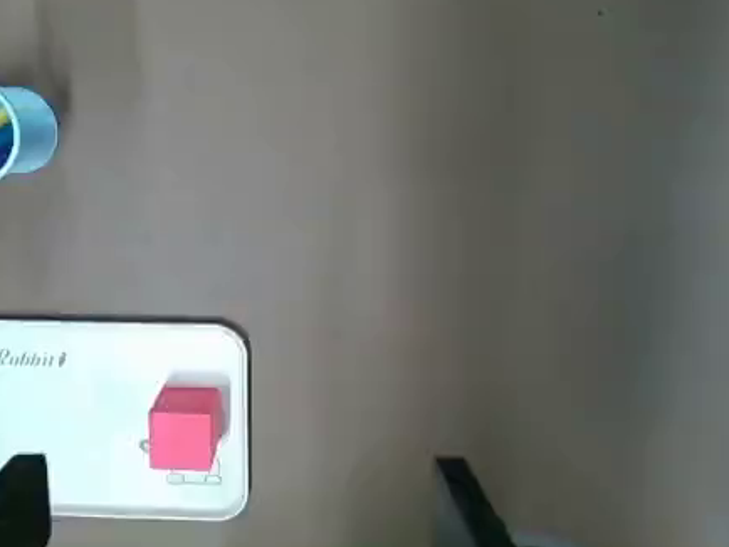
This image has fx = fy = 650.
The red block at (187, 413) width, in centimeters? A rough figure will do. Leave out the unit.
7
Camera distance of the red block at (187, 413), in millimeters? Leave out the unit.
619
